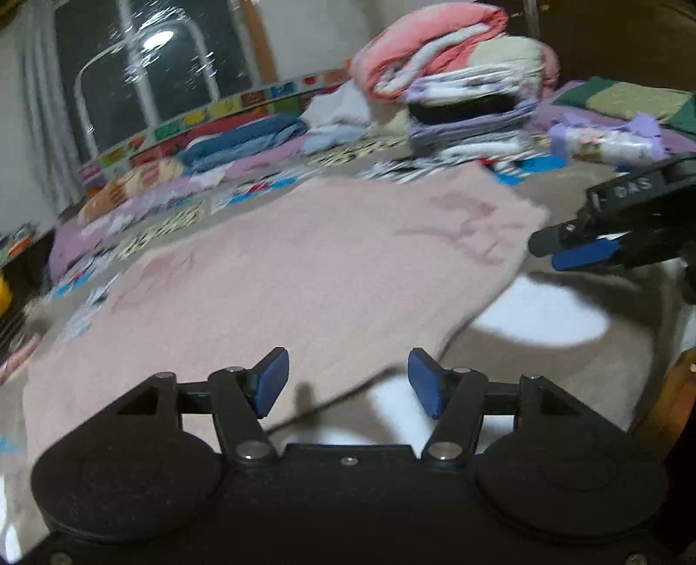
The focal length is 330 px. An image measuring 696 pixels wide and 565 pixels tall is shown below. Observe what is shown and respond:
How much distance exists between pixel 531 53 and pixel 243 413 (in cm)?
112.1

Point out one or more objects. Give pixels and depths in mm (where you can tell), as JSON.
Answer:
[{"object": "dark window", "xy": [152, 65]}, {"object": "tan blanket", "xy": [566, 370], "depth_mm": 143}, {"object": "pale pink sweater", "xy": [305, 278], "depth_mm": 286}]

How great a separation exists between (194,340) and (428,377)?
207 mm

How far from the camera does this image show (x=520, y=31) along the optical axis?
818 mm

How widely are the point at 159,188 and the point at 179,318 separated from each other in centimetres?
123.4

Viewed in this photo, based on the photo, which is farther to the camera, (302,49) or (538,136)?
(302,49)

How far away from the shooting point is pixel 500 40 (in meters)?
0.749

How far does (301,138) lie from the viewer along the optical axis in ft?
4.305

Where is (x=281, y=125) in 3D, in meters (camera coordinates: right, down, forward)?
(-0.315, -0.707, 1.339)

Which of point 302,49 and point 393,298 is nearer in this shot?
point 393,298

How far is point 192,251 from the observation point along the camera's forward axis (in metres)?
0.444

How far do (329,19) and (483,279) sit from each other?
2.144 m

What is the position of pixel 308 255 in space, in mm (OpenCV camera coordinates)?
(-42, -24, 323)

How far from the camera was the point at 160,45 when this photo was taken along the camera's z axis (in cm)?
125.7

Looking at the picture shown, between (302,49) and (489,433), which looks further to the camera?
(302,49)

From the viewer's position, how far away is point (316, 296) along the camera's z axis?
0.849 ft

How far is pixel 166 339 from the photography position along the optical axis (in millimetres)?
259

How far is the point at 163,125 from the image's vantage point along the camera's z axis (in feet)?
4.732
